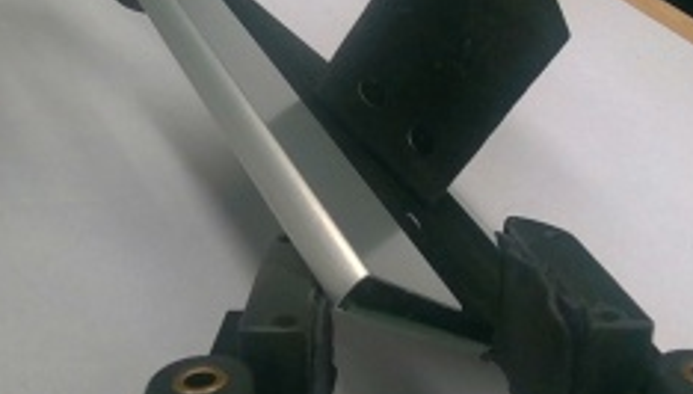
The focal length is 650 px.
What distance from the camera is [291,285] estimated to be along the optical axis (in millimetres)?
81

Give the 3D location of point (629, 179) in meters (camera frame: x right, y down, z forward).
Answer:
(0.129, -0.008, 0.290)

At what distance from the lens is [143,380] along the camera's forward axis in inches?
6.94

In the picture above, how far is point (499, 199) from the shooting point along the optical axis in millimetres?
261

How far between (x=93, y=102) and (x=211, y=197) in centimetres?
6.9

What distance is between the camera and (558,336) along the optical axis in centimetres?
7.5

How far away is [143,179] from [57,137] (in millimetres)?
37

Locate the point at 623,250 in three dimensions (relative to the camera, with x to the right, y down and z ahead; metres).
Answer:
(0.111, 0.021, 0.253)

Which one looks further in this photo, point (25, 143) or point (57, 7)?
point (57, 7)

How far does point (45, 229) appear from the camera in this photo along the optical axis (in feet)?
0.68

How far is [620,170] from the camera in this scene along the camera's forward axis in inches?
11.59

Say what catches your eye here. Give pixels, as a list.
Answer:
- bar [256, 119]
- plate [448, 34]

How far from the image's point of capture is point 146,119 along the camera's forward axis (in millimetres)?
257

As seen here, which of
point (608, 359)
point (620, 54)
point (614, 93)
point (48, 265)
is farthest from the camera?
point (620, 54)

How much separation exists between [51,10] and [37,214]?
131 millimetres

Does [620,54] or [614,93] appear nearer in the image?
[614,93]

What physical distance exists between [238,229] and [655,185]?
0.629 ft

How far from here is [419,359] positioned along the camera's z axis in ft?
0.65
